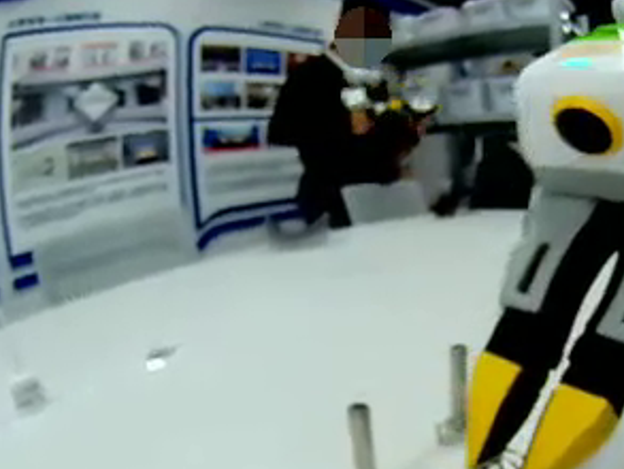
Query: distance camera pixel (386,337)
Result: Approx. 45.0 centimetres
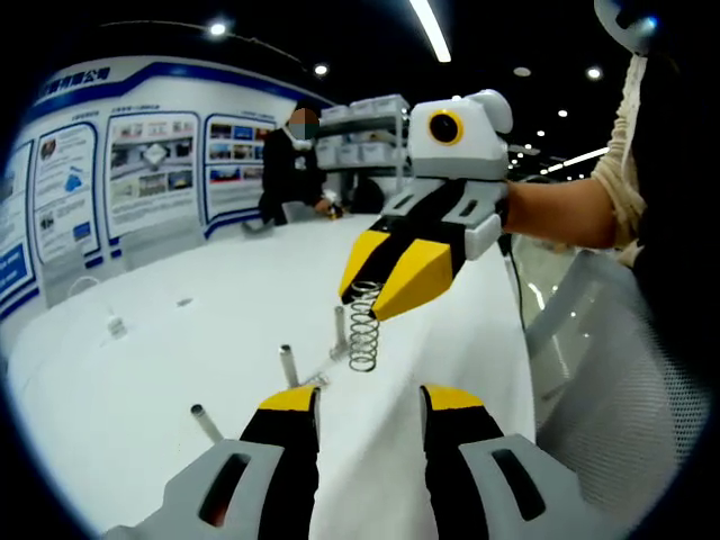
Query: distance camera pixel (164,308)
Result: Approx. 35.6 centimetres
